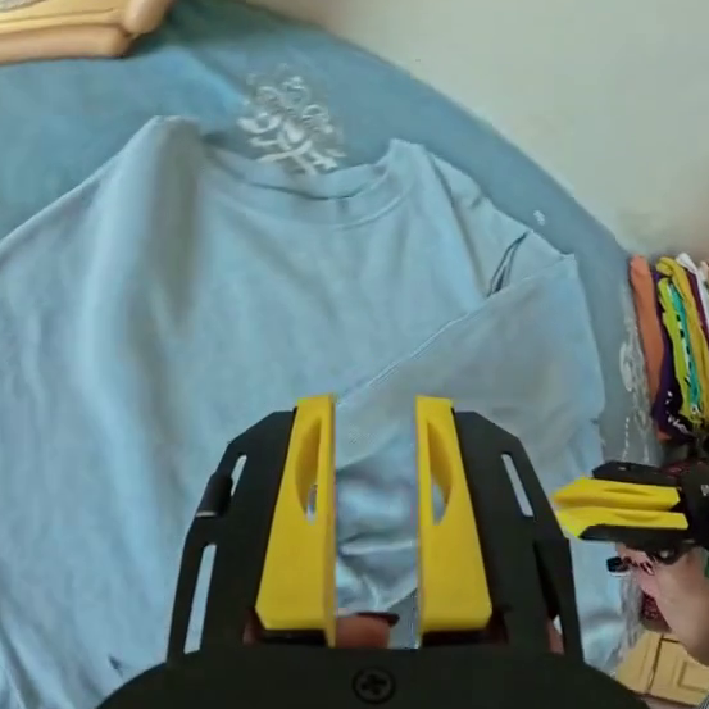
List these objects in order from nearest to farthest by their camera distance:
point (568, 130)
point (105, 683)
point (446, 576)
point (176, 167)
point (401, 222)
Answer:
point (446, 576)
point (105, 683)
point (176, 167)
point (401, 222)
point (568, 130)

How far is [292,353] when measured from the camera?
32.1cm

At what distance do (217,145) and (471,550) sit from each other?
0.400m

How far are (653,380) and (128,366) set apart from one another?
115.3 centimetres

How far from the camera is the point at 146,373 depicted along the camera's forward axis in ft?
0.832

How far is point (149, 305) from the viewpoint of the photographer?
0.864 feet

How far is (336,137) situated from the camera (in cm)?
39.9

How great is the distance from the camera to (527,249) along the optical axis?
0.539 meters

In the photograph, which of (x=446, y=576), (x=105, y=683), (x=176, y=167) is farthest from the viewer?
(x=176, y=167)

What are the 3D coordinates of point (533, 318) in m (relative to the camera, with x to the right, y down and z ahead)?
(0.270, -0.062, 0.508)

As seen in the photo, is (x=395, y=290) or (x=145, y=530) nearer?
(x=145, y=530)

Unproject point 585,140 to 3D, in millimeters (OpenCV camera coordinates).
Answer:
(480, -486, 614)

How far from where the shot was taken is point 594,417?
58.3 cm

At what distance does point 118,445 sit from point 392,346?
0.272 metres

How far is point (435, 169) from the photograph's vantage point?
440 mm

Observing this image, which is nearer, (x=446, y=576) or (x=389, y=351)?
(x=446, y=576)

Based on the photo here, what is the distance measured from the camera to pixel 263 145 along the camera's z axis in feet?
1.149

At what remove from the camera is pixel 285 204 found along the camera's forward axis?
343mm

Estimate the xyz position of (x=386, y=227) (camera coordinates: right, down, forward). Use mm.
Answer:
(35, -145, 401)

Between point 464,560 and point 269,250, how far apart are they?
315mm

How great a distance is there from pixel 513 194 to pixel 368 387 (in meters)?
0.482

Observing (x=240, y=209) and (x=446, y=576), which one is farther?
(x=240, y=209)

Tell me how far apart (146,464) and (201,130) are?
12.66 inches
